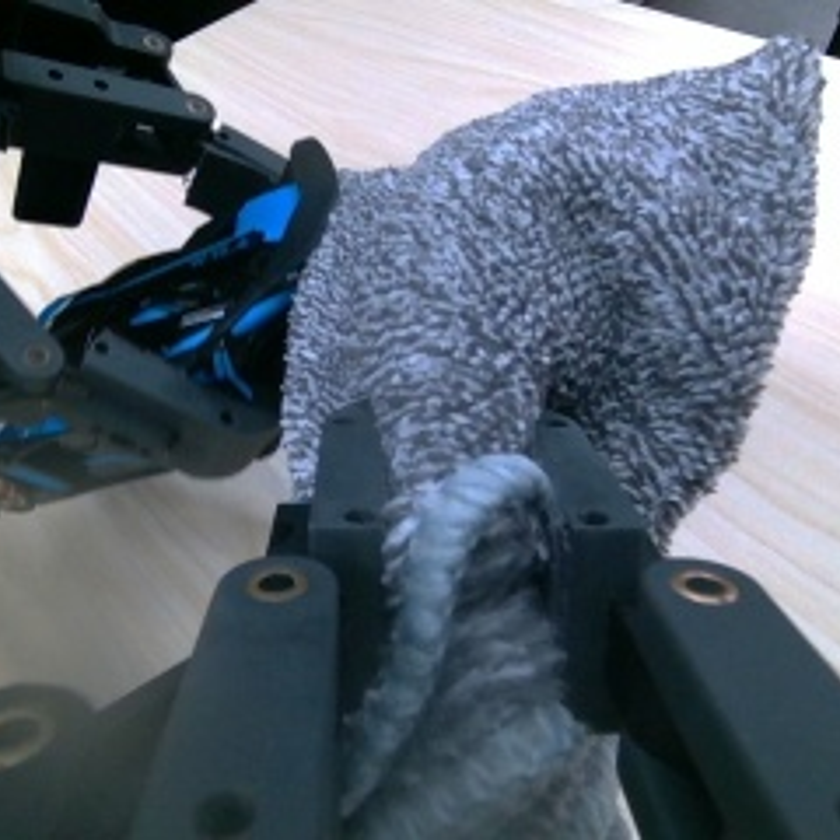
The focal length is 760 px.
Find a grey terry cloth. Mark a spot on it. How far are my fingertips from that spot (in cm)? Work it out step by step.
Where the fingertips would meet: pixel (437, 463), depth ≈ 11.2 cm
Grey terry cloth: pixel (554, 271), depth ≈ 10.9 cm
Ahead = object depth − fingertip depth = 10.9 − 11.2 = -0.3 cm
Right of the fingertips ≈ 1.7 cm
Down from the fingertips ≈ -2.8 cm
Distance = √(ahead² + right² + down²) = √((-0.3)² + 1.7² + (-2.8)²) = 3.3 cm
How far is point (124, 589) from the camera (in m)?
0.250
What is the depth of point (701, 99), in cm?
12.0
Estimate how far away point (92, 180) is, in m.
0.198
